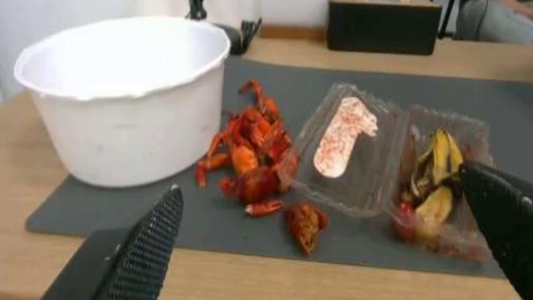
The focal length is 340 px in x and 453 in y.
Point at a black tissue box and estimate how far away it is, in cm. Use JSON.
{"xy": [363, 25], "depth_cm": 69.7}
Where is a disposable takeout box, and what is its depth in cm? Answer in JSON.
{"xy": [378, 169], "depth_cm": 34.7}
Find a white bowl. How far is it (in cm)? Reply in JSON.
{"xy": [151, 96], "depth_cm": 31.2}
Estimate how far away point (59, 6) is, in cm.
87.2
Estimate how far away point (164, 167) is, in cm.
36.0
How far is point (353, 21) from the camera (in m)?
0.695
